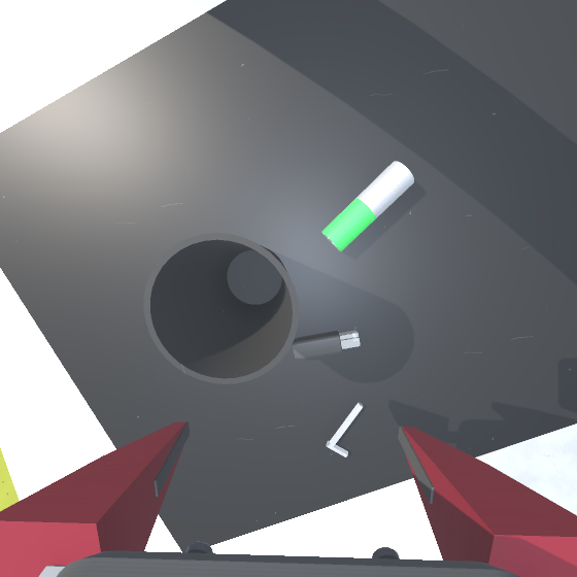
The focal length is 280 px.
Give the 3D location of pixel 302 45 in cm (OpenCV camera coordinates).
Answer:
(1.0, -16.9, 19.8)

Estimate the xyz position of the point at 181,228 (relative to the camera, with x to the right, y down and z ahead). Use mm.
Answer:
(-85, -48, 226)

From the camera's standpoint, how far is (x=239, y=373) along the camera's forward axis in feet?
0.457

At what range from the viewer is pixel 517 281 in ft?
0.735

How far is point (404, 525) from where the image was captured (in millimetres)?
275

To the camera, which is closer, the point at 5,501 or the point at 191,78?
the point at 191,78

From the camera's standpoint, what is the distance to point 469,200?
213 millimetres

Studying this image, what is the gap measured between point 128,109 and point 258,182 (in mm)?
109

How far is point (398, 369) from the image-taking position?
242 mm

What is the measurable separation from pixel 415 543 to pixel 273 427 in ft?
0.614

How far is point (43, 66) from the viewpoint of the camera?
0.207 metres

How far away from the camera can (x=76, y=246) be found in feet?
0.762

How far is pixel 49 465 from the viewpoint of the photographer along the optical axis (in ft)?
0.908

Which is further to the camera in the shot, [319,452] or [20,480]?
[20,480]

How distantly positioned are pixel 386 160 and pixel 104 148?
0.213m

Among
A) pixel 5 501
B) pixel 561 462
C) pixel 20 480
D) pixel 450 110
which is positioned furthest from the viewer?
pixel 5 501

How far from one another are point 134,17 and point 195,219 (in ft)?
0.468

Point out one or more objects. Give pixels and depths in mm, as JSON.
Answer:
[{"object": "battery", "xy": [369, 205], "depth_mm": 197}, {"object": "plug", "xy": [324, 343], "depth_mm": 227}, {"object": "hex key", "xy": [341, 431], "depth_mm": 250}]
